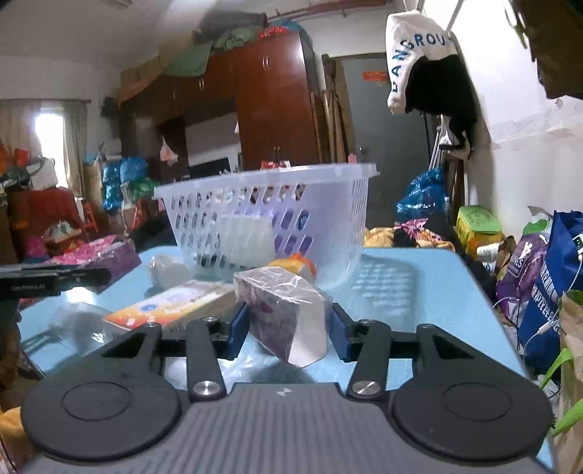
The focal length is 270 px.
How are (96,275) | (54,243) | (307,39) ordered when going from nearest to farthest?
(96,275)
(54,243)
(307,39)

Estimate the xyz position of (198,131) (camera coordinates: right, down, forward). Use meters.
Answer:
(-1.166, -1.462, 3.200)

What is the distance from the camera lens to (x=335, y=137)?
2.63 m

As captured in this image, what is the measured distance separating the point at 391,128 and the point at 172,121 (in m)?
2.53

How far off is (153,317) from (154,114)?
3543 mm

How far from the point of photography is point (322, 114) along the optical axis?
99.24 inches

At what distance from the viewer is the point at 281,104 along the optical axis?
2.38 meters

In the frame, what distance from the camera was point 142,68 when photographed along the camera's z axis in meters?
2.75

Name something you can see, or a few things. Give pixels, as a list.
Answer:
- clear plastic basket [269,215]

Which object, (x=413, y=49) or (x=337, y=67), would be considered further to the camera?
(x=337, y=67)

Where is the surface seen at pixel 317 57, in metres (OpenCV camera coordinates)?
(0.332, -2.129, 2.580)

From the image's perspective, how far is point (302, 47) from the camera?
2186 millimetres

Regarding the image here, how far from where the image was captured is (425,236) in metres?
1.12

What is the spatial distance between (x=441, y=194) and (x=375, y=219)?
1242 millimetres

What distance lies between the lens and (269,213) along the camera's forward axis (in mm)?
283

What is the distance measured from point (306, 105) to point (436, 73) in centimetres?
149.8

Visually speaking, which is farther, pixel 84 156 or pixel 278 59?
pixel 84 156

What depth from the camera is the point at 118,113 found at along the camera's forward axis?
3.07 meters
